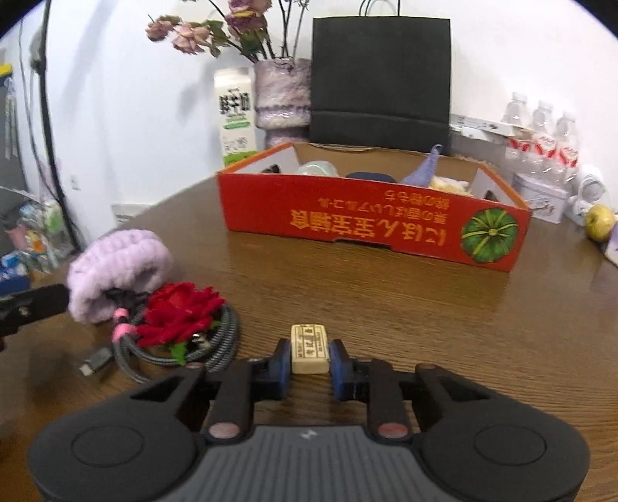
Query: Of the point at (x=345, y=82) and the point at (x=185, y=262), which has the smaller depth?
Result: The point at (x=185, y=262) is nearer.
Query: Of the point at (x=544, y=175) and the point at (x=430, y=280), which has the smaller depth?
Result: The point at (x=430, y=280) is nearer.
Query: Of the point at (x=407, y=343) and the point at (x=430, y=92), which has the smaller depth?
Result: The point at (x=407, y=343) is nearer.
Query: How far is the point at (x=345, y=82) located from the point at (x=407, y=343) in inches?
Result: roughly 18.3 inches
